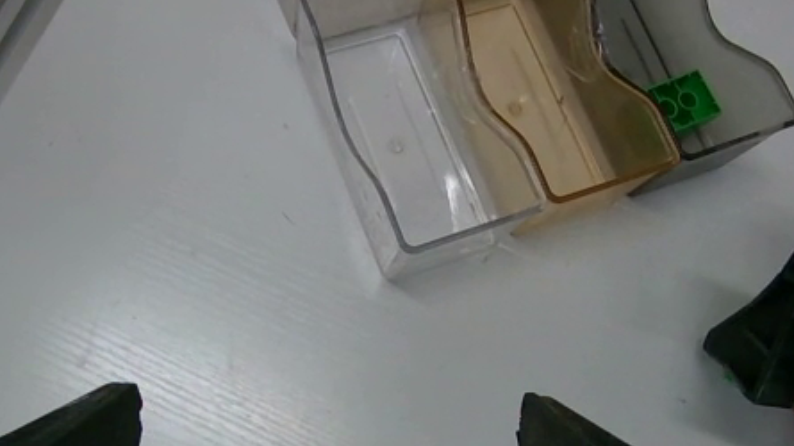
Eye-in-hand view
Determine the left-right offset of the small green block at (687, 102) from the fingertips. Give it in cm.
right by 20.7 cm

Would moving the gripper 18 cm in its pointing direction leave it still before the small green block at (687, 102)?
yes

